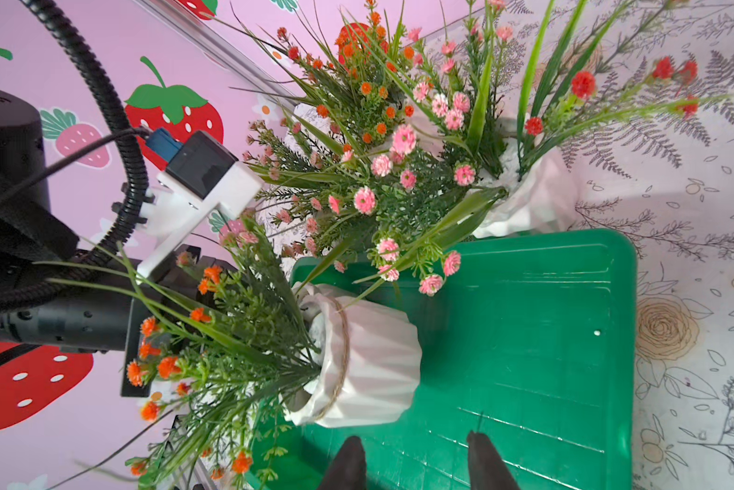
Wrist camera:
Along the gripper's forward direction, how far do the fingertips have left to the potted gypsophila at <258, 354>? 7.4 centimeters
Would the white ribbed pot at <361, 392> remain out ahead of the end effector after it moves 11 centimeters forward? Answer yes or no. no
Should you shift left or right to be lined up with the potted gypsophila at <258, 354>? left
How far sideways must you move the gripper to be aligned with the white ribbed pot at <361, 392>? 3.5 centimeters to the left
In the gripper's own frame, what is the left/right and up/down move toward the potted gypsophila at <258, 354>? 8.7 centimeters to the left; 2.5 centimeters down
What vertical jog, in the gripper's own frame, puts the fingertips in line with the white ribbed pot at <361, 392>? 6.2 centimeters down
